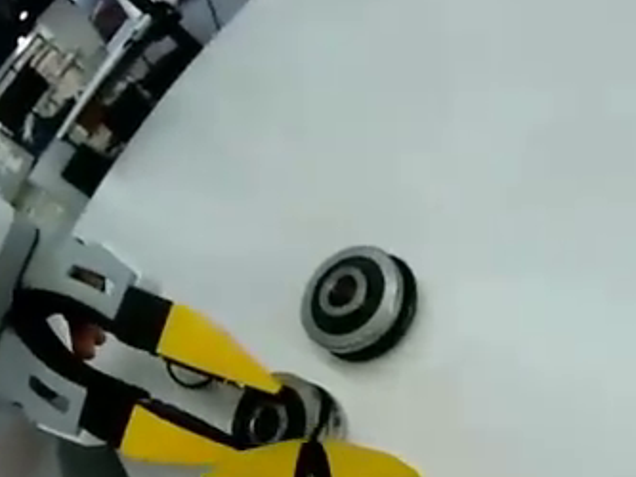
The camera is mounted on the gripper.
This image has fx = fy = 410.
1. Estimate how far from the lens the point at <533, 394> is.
about 105 mm
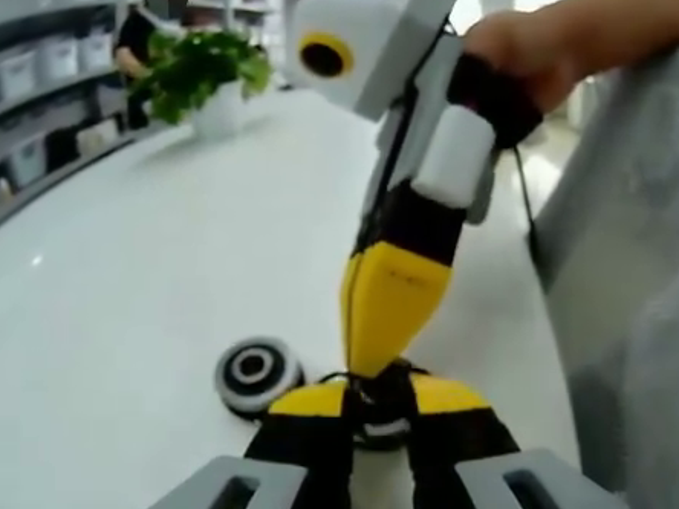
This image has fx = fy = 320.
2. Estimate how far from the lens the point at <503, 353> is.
about 147 mm
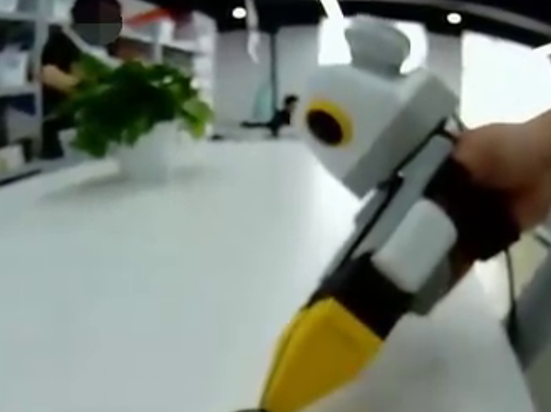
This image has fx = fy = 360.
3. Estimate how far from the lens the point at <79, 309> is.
about 232 mm
